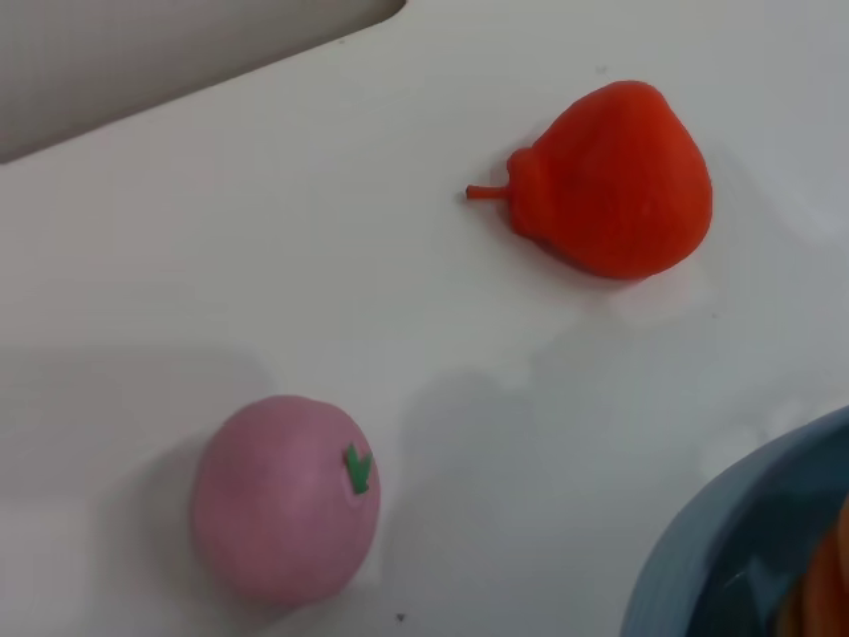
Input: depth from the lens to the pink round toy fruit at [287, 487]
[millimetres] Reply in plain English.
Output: 230 mm or so.
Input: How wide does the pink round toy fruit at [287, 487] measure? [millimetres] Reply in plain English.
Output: Around 58 mm across.
